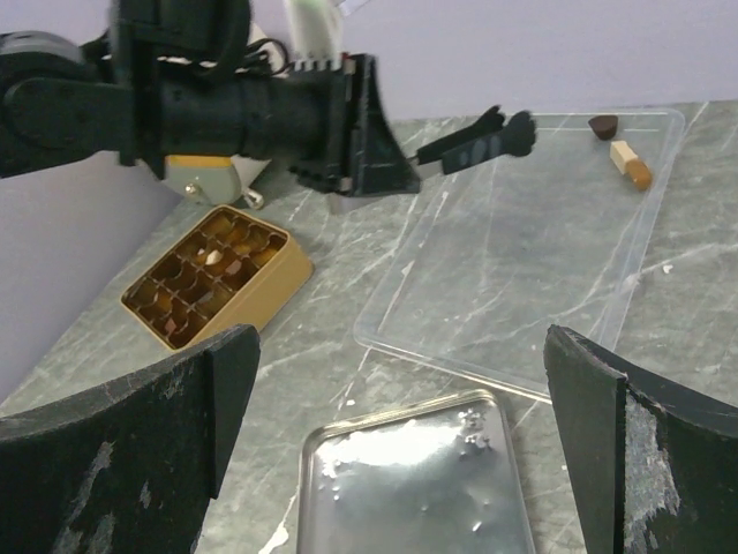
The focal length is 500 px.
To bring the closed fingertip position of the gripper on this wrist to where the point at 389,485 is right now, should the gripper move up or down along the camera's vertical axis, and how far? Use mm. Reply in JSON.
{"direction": "down", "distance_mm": 152}

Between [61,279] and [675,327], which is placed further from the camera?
[61,279]

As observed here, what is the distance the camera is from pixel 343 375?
1.649 feet

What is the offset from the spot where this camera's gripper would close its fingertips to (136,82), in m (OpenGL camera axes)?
(-0.137, 0.125, -0.139)

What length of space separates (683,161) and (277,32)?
1.863ft

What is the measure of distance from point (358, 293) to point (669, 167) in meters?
0.361

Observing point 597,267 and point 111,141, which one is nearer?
point 111,141

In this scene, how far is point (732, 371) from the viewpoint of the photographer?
350 millimetres

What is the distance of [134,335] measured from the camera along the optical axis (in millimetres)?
695

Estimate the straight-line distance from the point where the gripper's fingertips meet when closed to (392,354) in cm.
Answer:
35.0

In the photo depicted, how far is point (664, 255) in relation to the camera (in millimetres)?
434

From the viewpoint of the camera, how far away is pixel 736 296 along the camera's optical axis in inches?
15.10

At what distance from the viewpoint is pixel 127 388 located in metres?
0.097

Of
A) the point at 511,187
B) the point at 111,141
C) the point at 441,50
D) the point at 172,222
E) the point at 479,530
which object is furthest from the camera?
the point at 172,222

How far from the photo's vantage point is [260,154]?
34.6 centimetres

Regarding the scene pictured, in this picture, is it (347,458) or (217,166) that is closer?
(347,458)

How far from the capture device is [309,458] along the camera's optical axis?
0.458m

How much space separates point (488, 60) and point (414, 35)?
0.338 ft

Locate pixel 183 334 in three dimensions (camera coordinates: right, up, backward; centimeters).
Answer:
(-20.3, -6.3, -57.6)

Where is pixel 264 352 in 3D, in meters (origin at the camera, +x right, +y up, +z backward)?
(-0.114, -0.084, -0.571)

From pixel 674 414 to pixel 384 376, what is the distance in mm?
416

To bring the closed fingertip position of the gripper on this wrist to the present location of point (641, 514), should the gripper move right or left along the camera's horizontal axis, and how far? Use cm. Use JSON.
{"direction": "right", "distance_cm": 3.7}

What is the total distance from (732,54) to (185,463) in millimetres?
636

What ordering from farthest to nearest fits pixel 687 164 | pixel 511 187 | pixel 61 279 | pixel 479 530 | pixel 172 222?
1. pixel 172 222
2. pixel 61 279
3. pixel 511 187
4. pixel 687 164
5. pixel 479 530

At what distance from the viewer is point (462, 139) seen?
1.473ft

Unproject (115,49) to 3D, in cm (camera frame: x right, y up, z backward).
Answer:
(-13.5, 12.3, -28.2)

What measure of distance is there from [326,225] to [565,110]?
348mm
